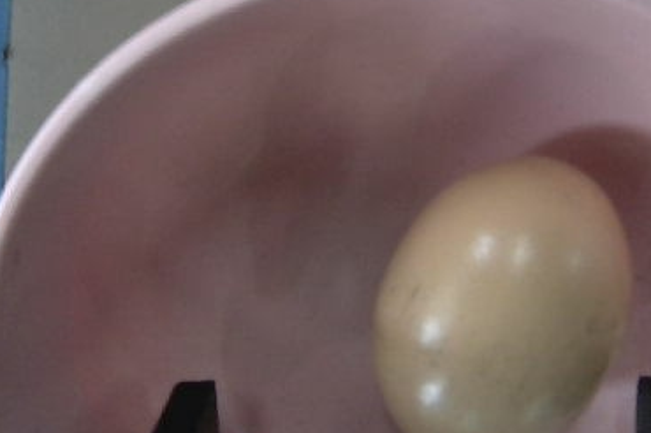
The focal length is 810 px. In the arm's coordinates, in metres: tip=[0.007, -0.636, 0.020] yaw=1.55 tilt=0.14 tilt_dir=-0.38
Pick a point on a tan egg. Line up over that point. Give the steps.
Tan egg: at (507, 310)
Where the gripper would land: (423, 409)
Gap right in the picture ≈ 0.011 m
Gap up in the picture ≈ 0.033 m
Picture right, in the arm's axes = (cos(yaw), sin(yaw)) = (cos(1.55), sin(1.55)) = (0.021, 1.000)
Picture up, in the arm's axes = (-sin(yaw), cos(yaw)) = (-1.000, 0.021)
Move = gap right * picture right + gap up * picture up = 0.011 * (0.021, 1.000) + 0.033 * (-1.000, 0.021) = (-0.033, 0.012) m
Target = tip + move = (0.007, -0.636) + (-0.033, 0.012) = (-0.026, -0.624) m
Distance to move = sqrt((-0.033)^2 + 0.012^2) = 0.035 m
Lined up to begin with (within 0.02 m)? 0.035 >= 0.02, so no
